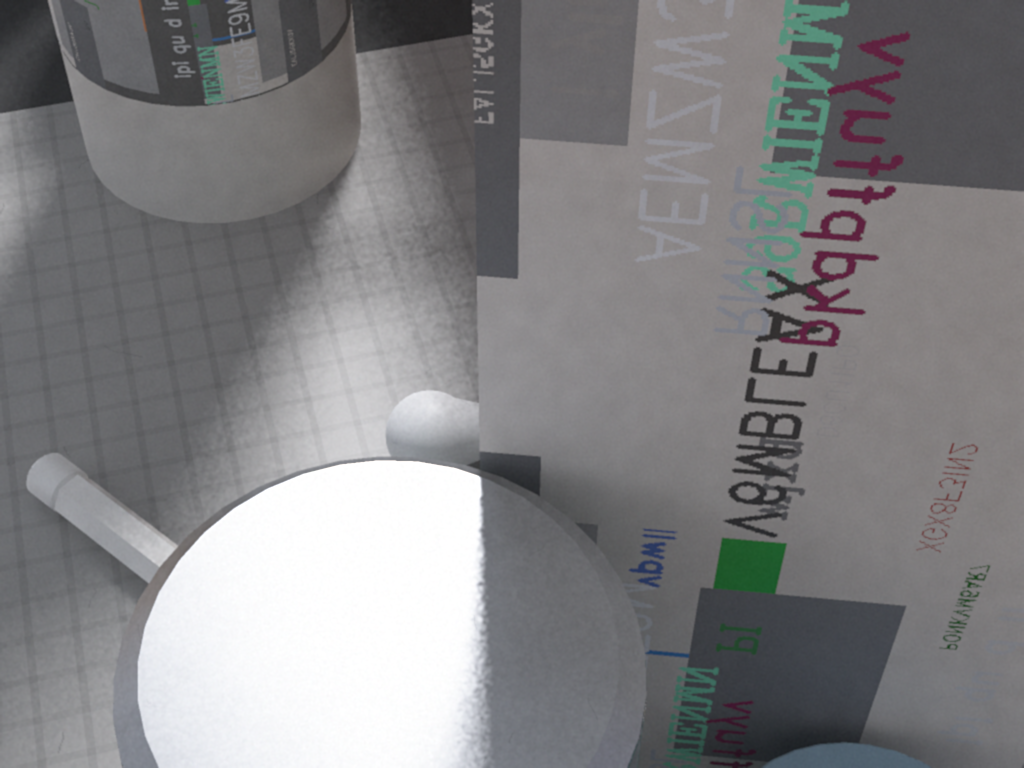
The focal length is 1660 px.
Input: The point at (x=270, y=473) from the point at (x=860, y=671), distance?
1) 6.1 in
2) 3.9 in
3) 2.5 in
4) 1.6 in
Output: 1) 6.1 in
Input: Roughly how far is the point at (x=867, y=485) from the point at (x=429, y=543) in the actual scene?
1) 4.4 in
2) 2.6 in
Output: 2) 2.6 in
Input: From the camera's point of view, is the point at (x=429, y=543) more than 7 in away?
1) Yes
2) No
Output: 1) Yes
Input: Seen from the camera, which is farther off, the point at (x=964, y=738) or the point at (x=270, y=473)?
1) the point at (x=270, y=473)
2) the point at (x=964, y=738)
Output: 1) the point at (x=270, y=473)
